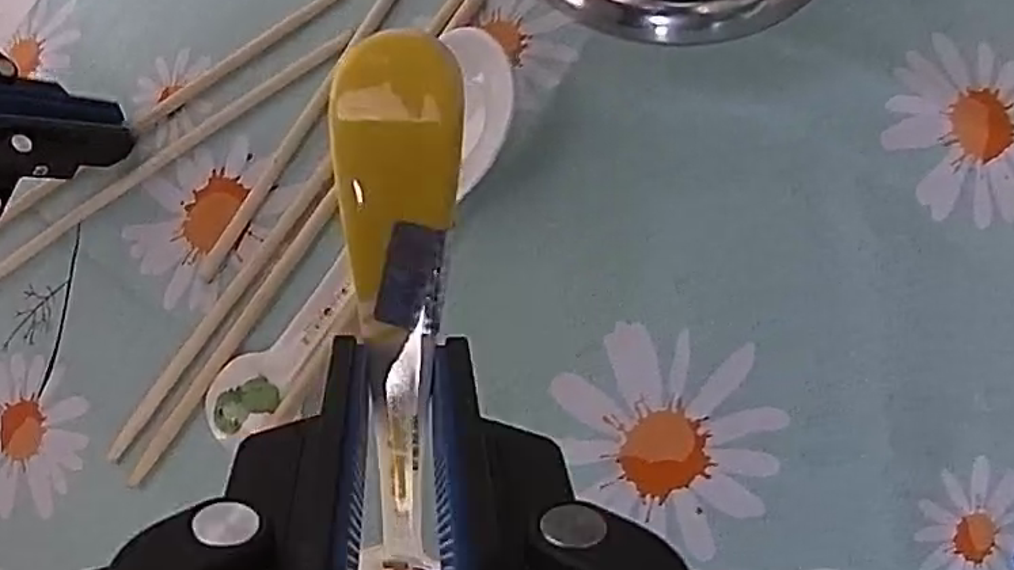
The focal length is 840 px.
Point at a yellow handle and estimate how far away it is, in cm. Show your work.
Pixel: (398, 87)
Opposite edges: (396, 31), (396, 323)
Span in the image = 323 - 31 = 292 px
Physical span ~ 4.0 cm
Distance from the camera = focal length * physical span / span in the image = 840 * 4.0 / 292 = 11.5 cm
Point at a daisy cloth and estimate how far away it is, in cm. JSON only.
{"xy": [827, 289], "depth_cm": 19.8}
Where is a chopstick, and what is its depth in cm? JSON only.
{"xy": [262, 92], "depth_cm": 27.8}
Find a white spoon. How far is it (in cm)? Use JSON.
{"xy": [247, 392], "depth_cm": 23.4}
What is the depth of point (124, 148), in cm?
28.1
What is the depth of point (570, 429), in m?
0.207
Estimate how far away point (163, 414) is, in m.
0.245
